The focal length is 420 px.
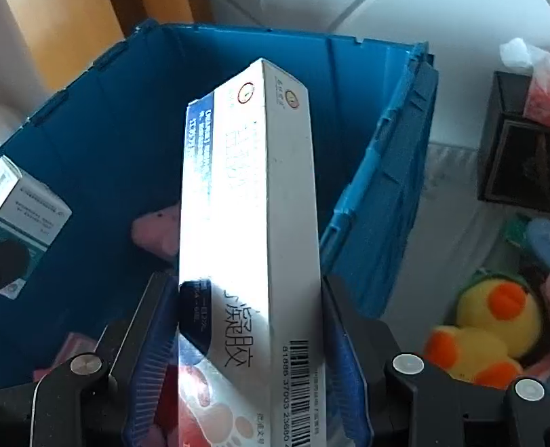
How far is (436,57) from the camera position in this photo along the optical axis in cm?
61.4

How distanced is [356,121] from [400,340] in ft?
0.953

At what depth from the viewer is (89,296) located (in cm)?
54.2

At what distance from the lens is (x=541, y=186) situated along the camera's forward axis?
55.1 centimetres

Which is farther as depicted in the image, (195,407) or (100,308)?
(100,308)

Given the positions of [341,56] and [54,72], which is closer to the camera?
[341,56]

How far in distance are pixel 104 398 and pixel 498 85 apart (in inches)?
25.60

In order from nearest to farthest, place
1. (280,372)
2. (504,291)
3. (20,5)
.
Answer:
(280,372) → (504,291) → (20,5)

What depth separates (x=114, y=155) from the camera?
516mm

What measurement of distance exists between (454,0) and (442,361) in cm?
50.5

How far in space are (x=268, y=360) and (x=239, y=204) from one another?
0.143ft

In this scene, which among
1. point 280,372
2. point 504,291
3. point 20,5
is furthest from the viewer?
point 20,5

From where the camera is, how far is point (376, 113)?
48.2 cm

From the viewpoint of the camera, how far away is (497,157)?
56.2 cm

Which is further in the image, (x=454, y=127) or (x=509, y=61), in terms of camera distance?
(x=454, y=127)

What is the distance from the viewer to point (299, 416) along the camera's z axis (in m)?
0.099

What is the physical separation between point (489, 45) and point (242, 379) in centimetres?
65.4

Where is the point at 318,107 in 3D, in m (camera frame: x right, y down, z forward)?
(0.057, -0.148, 0.521)

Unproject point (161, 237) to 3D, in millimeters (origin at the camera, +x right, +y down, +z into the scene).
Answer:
(-159, 22, 571)

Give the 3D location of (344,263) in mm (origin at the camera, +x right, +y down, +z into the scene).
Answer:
(44, 26, 265)

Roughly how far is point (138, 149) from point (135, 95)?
7.5 cm

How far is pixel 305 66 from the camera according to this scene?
1.607 ft

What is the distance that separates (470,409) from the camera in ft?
0.234
